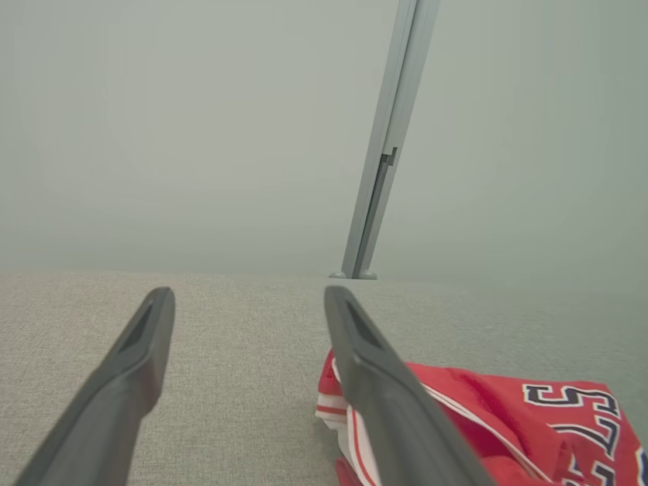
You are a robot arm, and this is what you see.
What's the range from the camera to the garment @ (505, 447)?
It's about 8in away.
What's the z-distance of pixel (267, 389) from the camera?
It's roughly 11in from the lens.
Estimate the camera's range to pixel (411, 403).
Depth: 3in.
